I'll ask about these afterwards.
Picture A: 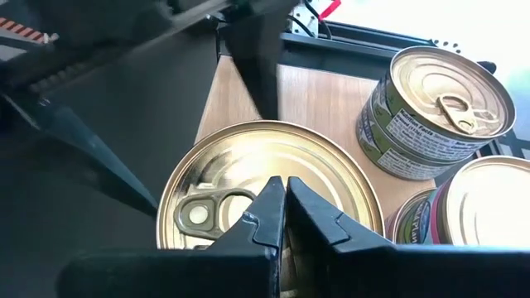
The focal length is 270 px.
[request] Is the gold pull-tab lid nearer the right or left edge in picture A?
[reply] right
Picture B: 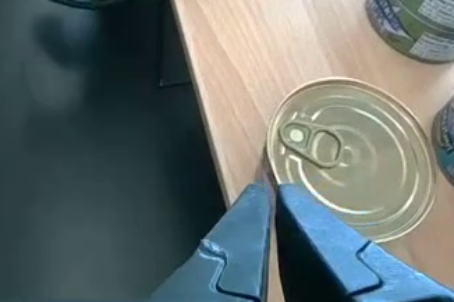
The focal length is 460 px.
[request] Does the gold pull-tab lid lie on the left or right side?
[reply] right
